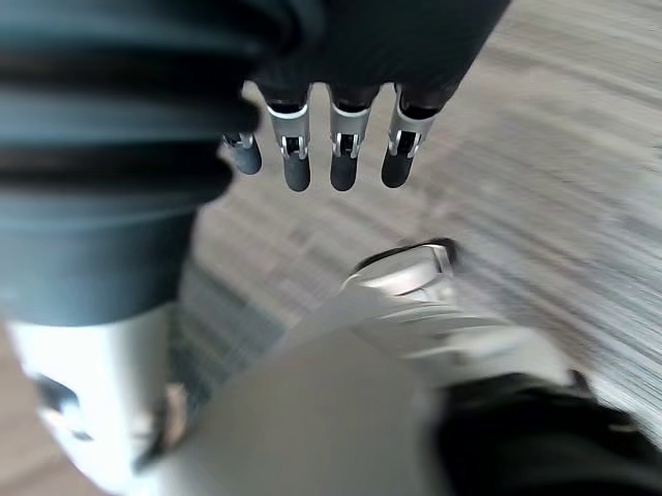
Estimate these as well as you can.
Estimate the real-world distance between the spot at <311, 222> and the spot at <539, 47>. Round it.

55 cm

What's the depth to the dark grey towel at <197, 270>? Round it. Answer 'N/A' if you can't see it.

N/A

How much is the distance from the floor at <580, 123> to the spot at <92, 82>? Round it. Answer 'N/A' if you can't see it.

73 cm

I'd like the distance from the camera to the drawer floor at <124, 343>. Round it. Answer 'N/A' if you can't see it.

N/A

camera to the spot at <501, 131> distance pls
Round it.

59 cm

